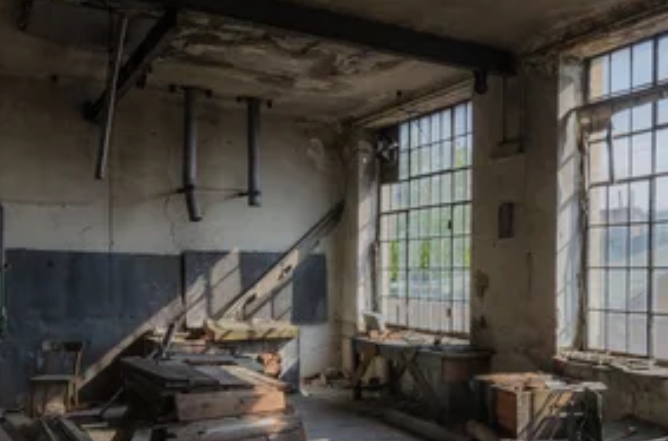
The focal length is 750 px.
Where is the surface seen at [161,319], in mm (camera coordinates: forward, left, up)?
(9404, 2062, -1222)

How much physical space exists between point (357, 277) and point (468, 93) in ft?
10.2

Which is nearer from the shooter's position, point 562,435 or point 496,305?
point 562,435

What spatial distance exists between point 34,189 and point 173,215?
5.07 ft

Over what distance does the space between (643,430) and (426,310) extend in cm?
412

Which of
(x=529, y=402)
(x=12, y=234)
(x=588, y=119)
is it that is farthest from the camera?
(x=12, y=234)

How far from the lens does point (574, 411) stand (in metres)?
5.81

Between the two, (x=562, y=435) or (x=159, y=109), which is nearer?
(x=562, y=435)

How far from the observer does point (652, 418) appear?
225 inches

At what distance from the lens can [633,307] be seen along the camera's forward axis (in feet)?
20.8

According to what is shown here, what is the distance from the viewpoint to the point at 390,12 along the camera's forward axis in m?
6.55

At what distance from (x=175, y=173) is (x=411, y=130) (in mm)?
3065

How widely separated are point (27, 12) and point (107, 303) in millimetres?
3621

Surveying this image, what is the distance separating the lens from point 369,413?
8228 millimetres

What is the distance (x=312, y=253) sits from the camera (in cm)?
1047

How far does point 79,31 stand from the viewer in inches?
273

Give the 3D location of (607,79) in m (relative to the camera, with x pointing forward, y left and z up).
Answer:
(6.80, -2.53, 1.30)

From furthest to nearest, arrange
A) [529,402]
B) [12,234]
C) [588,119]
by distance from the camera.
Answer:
[12,234]
[588,119]
[529,402]

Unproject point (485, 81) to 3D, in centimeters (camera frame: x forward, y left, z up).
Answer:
(756, -153, 139)

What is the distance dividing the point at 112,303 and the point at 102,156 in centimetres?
274

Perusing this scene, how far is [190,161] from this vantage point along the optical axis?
30.3ft

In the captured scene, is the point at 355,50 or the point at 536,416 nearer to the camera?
the point at 536,416

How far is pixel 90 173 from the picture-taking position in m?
9.19
